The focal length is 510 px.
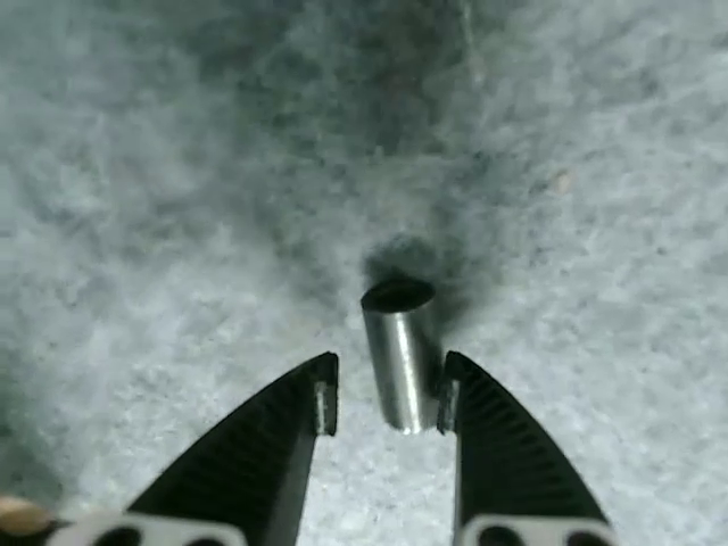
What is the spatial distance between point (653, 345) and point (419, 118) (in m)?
0.081

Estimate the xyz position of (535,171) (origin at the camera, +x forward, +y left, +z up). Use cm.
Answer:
(11.3, -3.5, 2.3)

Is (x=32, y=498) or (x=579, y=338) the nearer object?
(x=579, y=338)

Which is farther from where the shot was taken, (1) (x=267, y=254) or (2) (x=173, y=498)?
(1) (x=267, y=254)

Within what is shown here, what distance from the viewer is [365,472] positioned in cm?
14.8

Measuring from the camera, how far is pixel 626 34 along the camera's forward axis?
0.337 feet

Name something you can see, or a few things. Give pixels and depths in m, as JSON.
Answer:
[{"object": "sleeve", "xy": [400, 353], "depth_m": 0.112}]

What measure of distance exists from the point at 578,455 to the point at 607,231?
6.5 centimetres

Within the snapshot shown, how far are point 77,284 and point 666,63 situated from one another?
141mm

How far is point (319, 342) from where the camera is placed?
132 millimetres

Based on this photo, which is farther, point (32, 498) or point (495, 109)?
point (32, 498)

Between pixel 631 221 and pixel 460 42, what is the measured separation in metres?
0.055

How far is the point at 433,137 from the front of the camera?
0.111 meters

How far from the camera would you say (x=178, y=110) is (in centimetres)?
11.0

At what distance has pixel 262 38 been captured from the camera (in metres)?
0.104

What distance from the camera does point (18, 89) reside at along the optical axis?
10.9 centimetres

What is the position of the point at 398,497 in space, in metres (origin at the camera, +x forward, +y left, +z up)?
(0.151, -0.007, -0.066)

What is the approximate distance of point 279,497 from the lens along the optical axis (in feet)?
0.277
